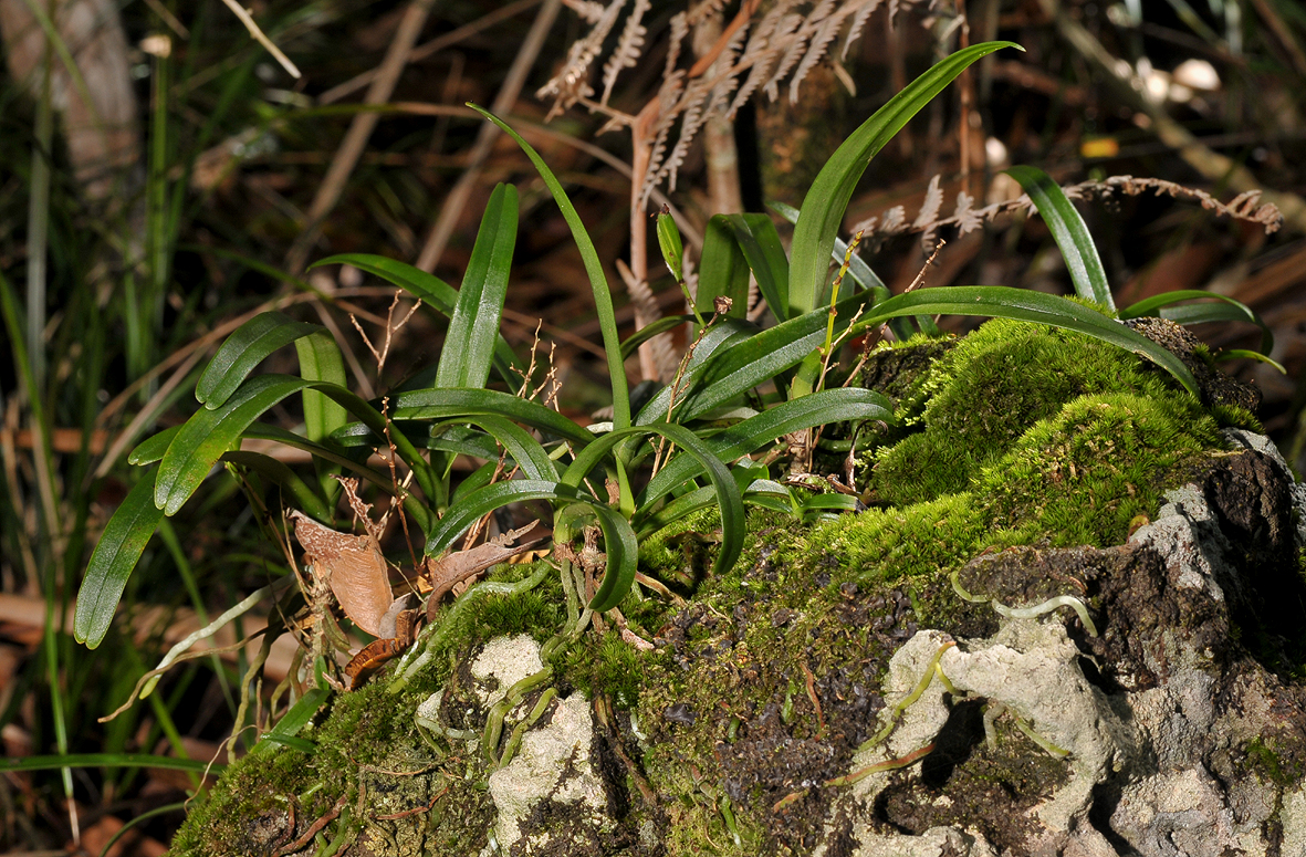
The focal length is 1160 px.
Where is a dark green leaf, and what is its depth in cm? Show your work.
Position in the image: (591, 272)
Opposite edges: (476, 105), (629, 424)
Size in pixels = sqrt((629 - 476)**2 + (424 - 105)**2) = 354 px
Physical size ~ 10.0 cm
Distance from the camera = focal length * physical size / size in pixels = 1160 * 10.0 / 354 = 32.8 cm
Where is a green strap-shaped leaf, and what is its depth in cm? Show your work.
Position in the image: (922, 302)
Opposite edges: (664, 411), (1181, 361)
Size in pixels = sqrt((1181 - 664)**2 + (411 - 361)**2) = 519 px
Physical size ~ 14.8 cm
Distance from the camera = focal length * physical size / size in pixels = 1160 * 14.8 / 519 = 33.1 cm
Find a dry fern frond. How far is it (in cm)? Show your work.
Position in the image: (1073, 191)
Opposite edges: (853, 226), (1268, 202)
Size in pixels = sqrt((1268 - 853)**2 + (226 - 202)**2) = 416 px
Physical size ~ 14.2 cm
Distance from the camera = focal length * physical size / size in pixels = 1160 * 14.2 / 416 = 39.6 cm
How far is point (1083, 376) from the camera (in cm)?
32.9
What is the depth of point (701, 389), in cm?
33.8
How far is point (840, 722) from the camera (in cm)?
27.7
